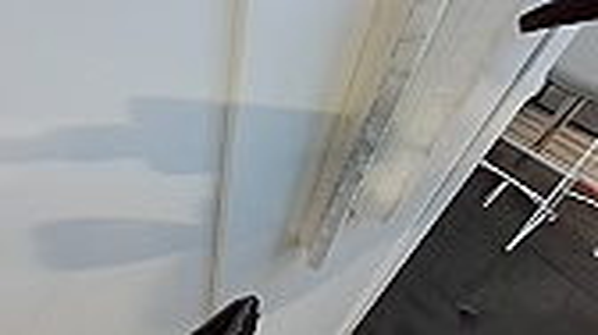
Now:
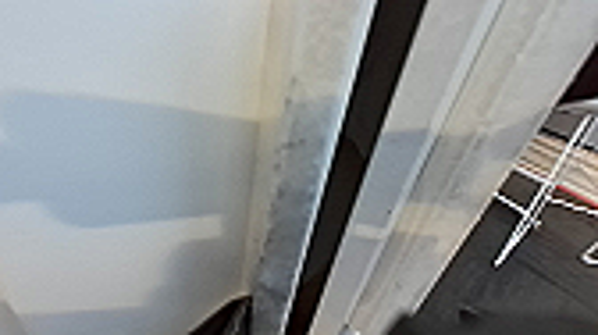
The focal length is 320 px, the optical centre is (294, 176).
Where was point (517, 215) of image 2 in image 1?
[533, 204]
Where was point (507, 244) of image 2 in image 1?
[521, 231]
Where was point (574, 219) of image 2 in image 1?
[591, 215]
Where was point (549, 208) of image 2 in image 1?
[567, 201]
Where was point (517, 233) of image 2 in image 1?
[532, 222]
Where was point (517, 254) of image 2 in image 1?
[529, 243]
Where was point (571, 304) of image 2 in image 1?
[576, 294]
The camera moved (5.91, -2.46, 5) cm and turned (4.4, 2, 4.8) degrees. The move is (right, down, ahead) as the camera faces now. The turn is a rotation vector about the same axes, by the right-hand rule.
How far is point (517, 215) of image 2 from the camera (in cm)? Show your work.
Match in image 1: (533, 204)
Lens distortion: small
Corrected for the turn = (533, 204) rotated by (-4.4, -2, -4.8) degrees = (520, 209)
Parallax in y = 209 − 215 = -6 px, too small to triangulate
Depth by eye ≈ 184.0 cm
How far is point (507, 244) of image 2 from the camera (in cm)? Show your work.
Match in image 1: (521, 231)
Lens distortion: small
Corrected for the turn = (521, 231) rotated by (-4.4, -2, -4.8) degrees = (512, 236)
Parallax in y = 236 − 244 = -8 px, too small to triangulate
Depth by eye ≈ 163.3 cm
